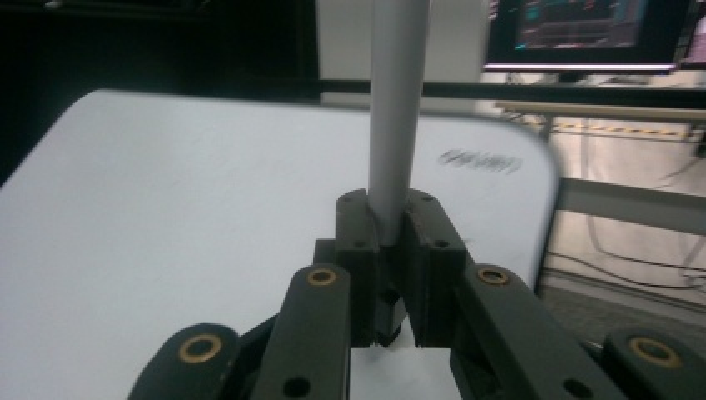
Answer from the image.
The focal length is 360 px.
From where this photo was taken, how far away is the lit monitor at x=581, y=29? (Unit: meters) That's 1.28 meters.
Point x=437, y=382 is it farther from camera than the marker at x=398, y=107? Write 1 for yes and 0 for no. 1
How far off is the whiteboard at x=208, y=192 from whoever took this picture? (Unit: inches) About 8 inches from the camera.
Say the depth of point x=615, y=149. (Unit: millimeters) The depth is 2426 millimeters.
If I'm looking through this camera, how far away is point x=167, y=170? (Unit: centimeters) That's 22 centimeters.
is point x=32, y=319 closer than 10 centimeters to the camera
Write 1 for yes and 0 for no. 0
